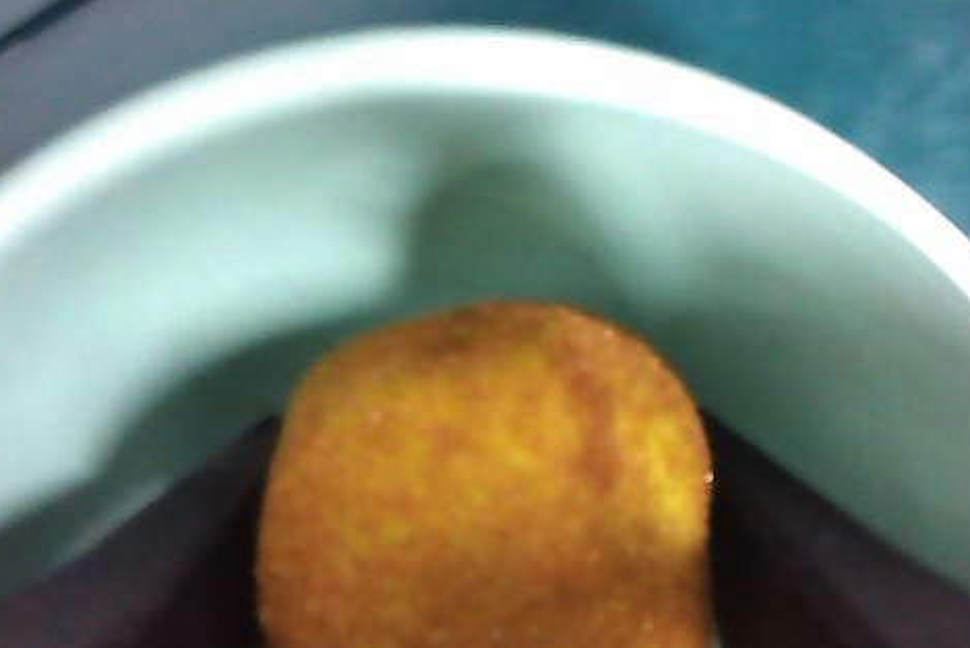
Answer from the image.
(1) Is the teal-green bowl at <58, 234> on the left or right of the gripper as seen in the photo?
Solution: left
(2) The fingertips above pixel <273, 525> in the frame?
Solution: yes
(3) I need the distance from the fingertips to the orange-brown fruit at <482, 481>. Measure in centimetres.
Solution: 3.6
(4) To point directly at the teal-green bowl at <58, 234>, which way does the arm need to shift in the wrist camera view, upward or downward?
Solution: up
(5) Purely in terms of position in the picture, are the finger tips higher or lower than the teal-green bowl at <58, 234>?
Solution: lower
